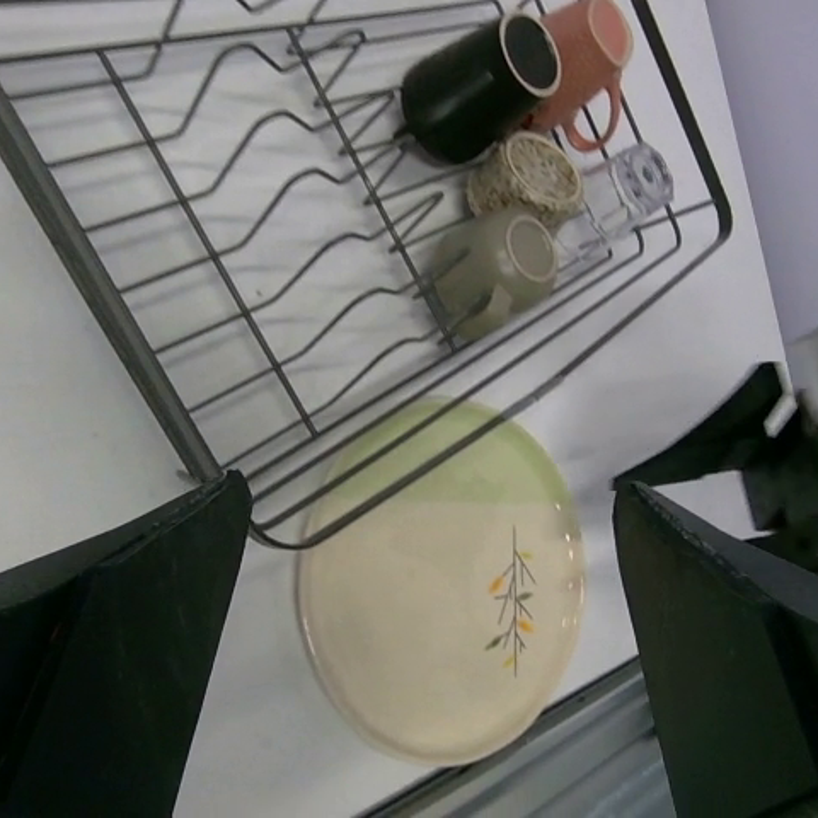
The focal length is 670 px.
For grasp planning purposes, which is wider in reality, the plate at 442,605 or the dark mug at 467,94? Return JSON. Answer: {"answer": "plate"}
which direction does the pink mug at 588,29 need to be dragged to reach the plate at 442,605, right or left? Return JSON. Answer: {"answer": "left"}
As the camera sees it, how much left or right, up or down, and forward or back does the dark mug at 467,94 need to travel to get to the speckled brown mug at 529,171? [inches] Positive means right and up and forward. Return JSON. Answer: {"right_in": 1.6, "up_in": -1.1, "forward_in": 1.6}
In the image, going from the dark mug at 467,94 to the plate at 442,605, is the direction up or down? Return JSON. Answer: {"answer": "down"}
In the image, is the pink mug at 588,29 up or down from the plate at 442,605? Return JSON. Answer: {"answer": "up"}
